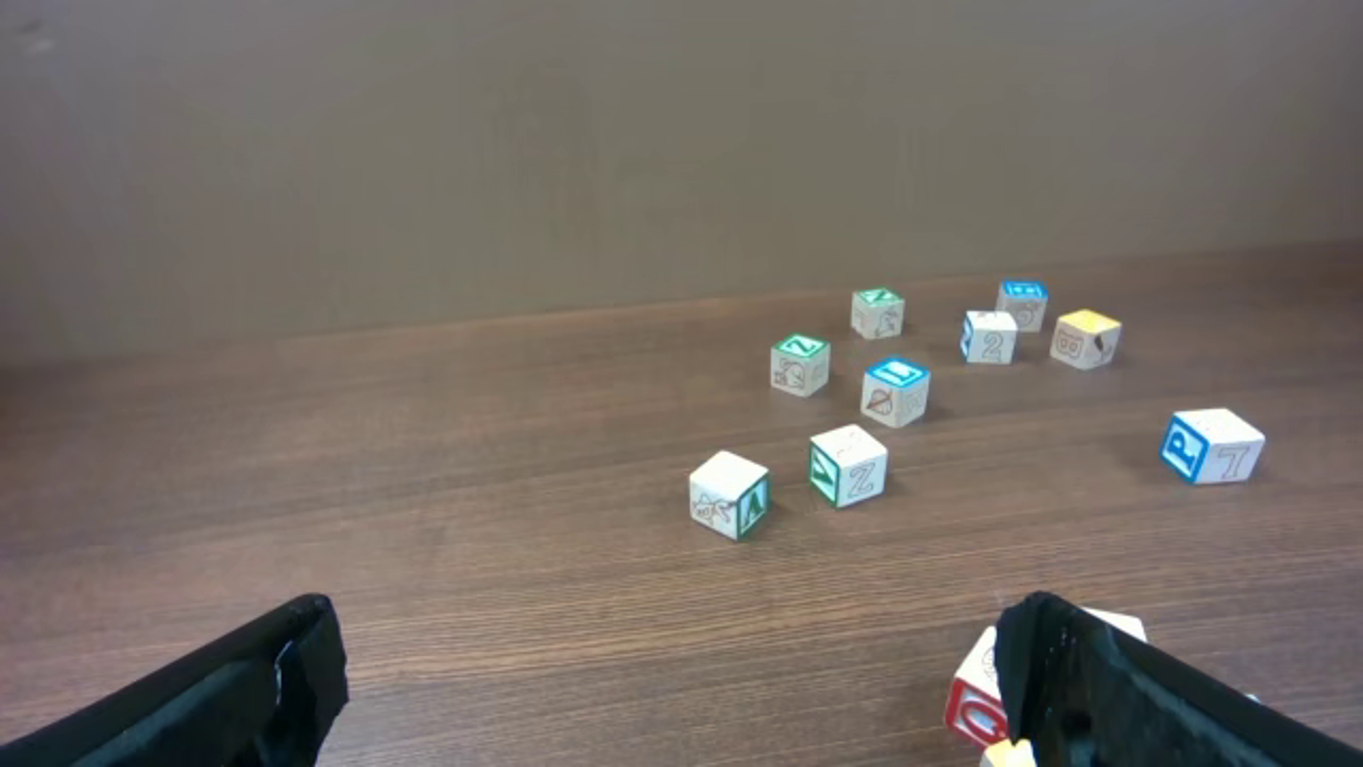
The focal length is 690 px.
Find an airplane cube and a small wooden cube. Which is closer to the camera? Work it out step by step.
Airplane cube: at (848, 459), depth ≈ 35.8 cm
Small wooden cube: at (1087, 337), depth ≈ 47.4 cm
Depths: 35.8 < 47.4
Closer: airplane cube
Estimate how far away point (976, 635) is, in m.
0.29
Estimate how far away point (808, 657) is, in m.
0.29
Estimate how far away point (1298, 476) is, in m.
0.37
